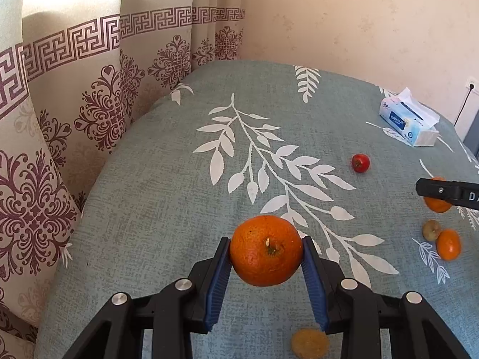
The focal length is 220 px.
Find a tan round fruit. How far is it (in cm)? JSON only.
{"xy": [309, 343], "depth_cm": 12.4}
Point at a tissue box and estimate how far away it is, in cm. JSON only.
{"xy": [397, 113], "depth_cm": 38.8}
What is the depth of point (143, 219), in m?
0.183
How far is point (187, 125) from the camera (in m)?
0.298
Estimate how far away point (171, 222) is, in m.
0.193
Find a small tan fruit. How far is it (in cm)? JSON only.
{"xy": [430, 230], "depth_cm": 21.5}
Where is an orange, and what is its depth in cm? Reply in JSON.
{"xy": [265, 249], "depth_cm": 10.1}
